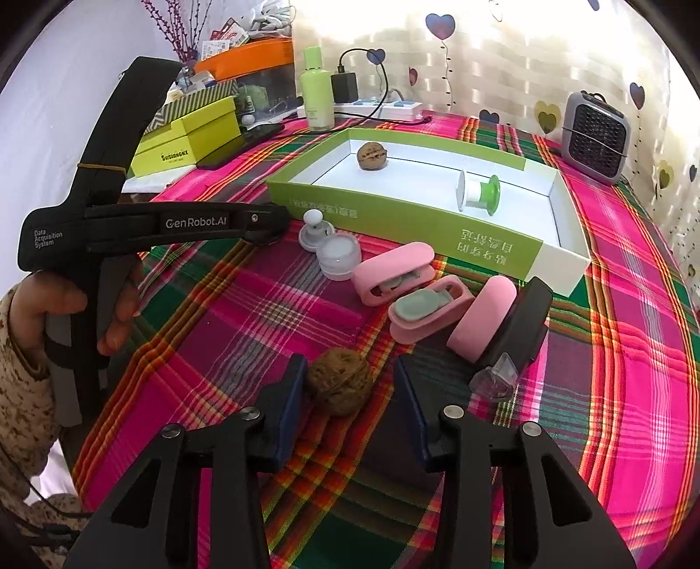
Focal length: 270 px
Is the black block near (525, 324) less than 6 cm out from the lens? no
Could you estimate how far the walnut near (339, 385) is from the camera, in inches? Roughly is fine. 4 in
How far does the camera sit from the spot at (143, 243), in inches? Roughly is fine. 3 in
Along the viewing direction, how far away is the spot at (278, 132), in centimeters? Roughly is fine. 40 cm
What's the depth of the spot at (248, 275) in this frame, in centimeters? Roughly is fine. 18 cm
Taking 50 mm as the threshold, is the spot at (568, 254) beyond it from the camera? yes
